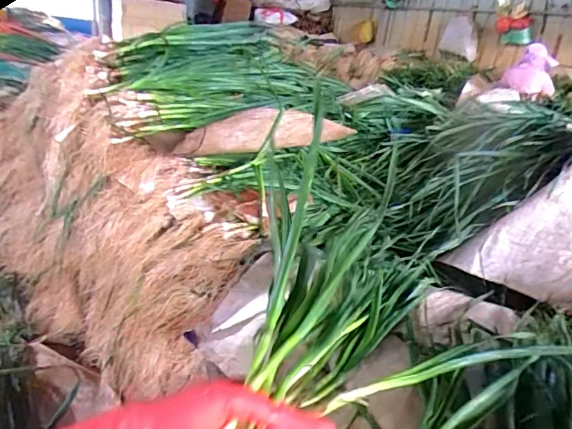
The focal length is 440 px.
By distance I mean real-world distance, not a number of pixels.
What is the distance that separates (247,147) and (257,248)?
0.230 meters

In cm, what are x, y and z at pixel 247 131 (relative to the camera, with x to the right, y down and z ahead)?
(-7.6, -16.3, 86.8)

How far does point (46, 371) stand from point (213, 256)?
0.519 meters

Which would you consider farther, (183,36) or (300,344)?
(183,36)

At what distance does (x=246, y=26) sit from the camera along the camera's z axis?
3.680 ft

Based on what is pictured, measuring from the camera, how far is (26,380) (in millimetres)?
941

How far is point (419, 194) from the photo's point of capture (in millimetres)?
1022

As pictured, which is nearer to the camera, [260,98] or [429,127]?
[260,98]

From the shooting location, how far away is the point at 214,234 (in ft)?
2.484

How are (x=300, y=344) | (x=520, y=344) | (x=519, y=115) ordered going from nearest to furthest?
(x=300, y=344), (x=520, y=344), (x=519, y=115)

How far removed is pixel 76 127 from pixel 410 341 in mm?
756

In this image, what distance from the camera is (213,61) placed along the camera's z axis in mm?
1026

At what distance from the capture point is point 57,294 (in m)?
1.099

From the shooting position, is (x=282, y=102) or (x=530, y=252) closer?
(x=530, y=252)

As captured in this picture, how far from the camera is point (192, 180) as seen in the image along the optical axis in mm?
880

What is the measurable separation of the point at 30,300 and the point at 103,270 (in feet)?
1.166

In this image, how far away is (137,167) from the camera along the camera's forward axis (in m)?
0.860

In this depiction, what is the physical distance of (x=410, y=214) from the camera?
104.0 cm

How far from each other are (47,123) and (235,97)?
405mm

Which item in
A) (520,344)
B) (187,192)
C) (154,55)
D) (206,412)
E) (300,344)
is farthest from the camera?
(154,55)

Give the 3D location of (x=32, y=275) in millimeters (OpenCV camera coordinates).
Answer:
(-658, 157, 1146)

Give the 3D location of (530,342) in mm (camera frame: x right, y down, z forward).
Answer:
(306, 161, 552)

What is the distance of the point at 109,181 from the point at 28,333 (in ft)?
1.595
